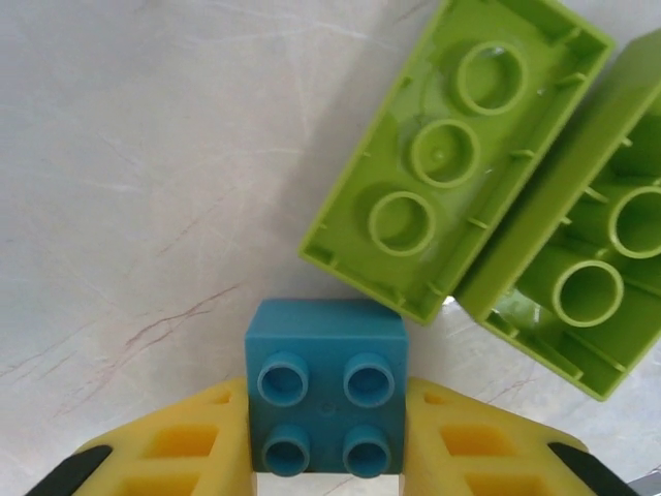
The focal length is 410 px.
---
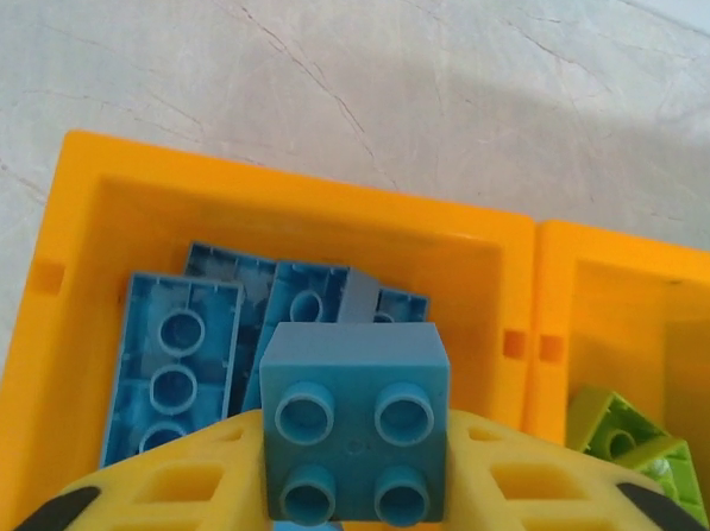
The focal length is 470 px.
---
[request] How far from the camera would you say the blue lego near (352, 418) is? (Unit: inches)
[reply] 3.1 inches
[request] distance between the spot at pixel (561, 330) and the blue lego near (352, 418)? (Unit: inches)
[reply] 2.7 inches
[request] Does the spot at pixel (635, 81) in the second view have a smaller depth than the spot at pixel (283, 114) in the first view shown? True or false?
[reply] False
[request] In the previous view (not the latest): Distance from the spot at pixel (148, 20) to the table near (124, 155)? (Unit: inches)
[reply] 1.1 inches
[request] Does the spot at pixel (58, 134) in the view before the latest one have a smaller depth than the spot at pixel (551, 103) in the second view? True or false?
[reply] True
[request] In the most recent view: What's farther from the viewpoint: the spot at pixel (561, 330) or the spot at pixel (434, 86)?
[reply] The spot at pixel (434, 86)
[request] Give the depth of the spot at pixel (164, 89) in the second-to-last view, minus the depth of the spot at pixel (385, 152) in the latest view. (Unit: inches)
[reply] -4.6 inches
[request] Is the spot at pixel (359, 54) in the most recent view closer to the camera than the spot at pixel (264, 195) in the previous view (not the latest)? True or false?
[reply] False
